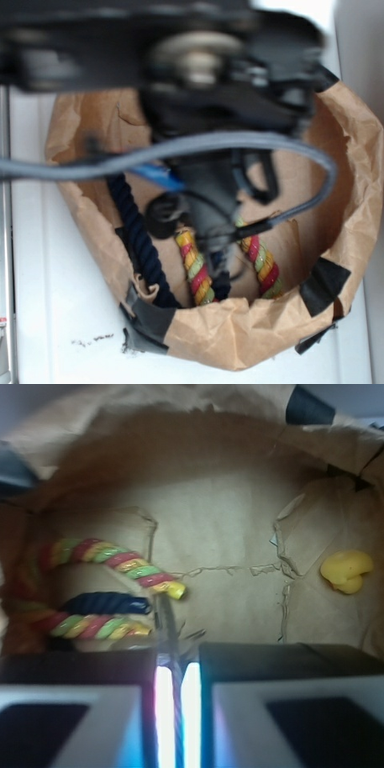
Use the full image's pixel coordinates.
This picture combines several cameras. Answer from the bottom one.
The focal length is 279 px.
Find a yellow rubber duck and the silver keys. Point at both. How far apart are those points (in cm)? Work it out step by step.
Yellow rubber duck: pixel (347, 571), depth ≈ 18.2 cm
Silver keys: pixel (169, 618), depth ≈ 21.5 cm
Gap in the image plane ≈ 12.6 cm
Depth gap = 21.5 − 18.2 = 3.3 cm
Total distance = √(gap in the image plane² + depth gap²) = √(12.6² + 3.3²) = 13.0 cm
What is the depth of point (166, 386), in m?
0.131
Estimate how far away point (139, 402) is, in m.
0.129
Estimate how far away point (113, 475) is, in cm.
21.4
